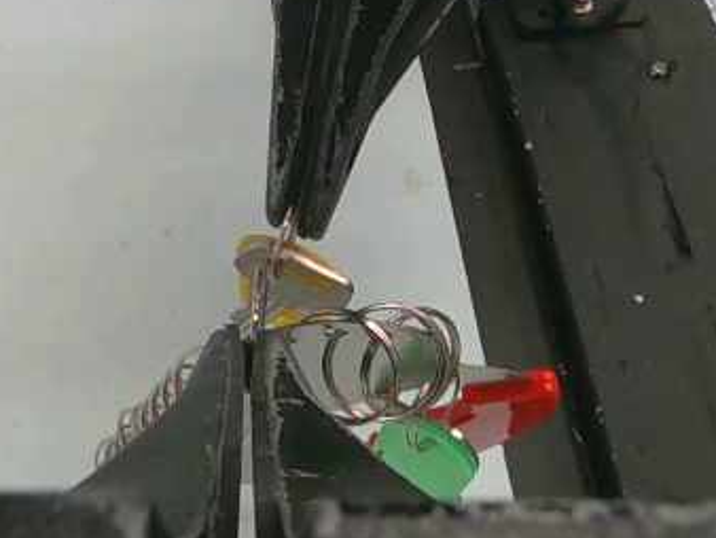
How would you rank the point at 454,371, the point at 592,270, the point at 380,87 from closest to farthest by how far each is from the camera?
the point at 380,87, the point at 454,371, the point at 592,270

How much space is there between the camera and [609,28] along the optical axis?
1.475ft

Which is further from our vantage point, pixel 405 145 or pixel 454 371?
pixel 405 145

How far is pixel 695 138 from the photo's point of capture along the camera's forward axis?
420 millimetres

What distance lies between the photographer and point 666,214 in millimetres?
401

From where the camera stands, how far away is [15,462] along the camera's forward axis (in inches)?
12.98

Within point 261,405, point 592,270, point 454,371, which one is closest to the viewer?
point 261,405

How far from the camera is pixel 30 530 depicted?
0.107 feet

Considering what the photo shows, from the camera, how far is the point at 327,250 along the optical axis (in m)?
0.386

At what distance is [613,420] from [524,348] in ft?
0.150

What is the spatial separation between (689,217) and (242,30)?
0.243m

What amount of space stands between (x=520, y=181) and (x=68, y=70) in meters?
0.240

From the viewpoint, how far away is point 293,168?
5.88 inches

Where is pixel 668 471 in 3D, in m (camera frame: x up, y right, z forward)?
(-0.080, 0.122, 0.346)

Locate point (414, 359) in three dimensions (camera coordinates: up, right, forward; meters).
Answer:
(-0.017, 0.010, 0.165)

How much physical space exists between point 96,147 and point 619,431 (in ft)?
0.899

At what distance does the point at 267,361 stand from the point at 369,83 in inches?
2.01

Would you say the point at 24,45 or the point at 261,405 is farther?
the point at 24,45

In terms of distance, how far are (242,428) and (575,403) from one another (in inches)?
11.22

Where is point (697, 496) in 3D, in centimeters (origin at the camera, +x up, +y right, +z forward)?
(-8.9, 13.2, 34.3)

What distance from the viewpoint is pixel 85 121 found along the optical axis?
411 mm

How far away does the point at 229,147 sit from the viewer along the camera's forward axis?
40.9cm
